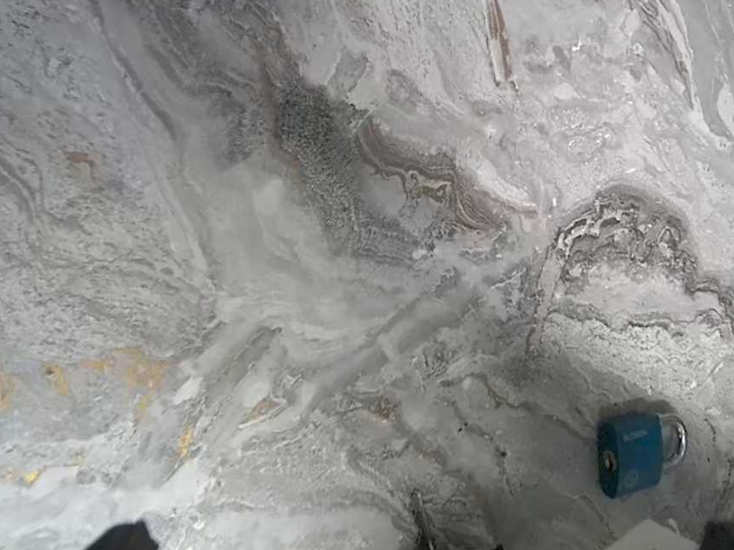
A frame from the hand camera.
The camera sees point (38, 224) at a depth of 0.206m.
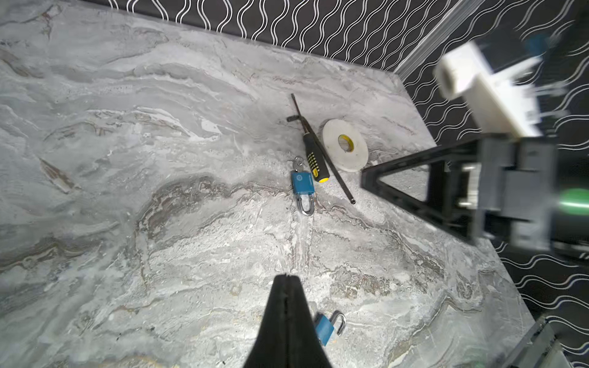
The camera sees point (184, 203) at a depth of 0.278m.
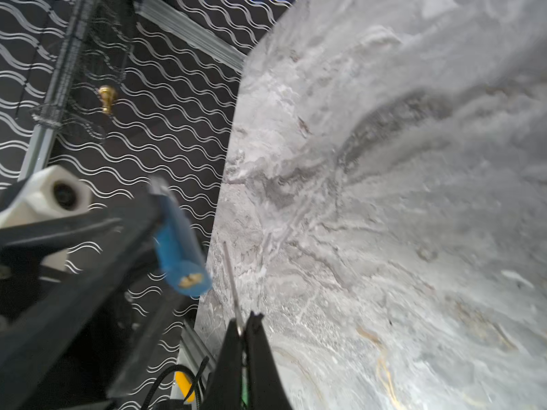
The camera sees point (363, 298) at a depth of 0.249m.
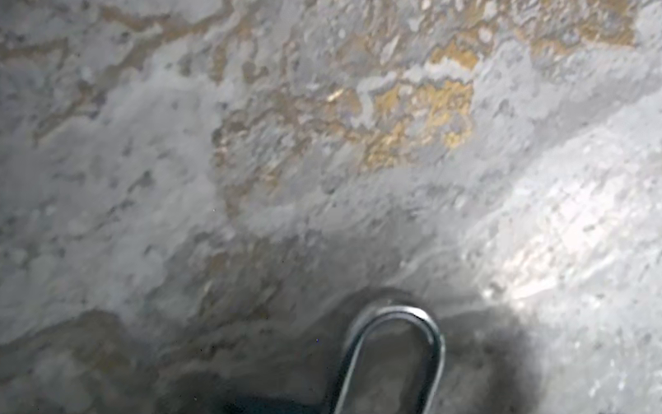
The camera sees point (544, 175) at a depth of 0.106m.
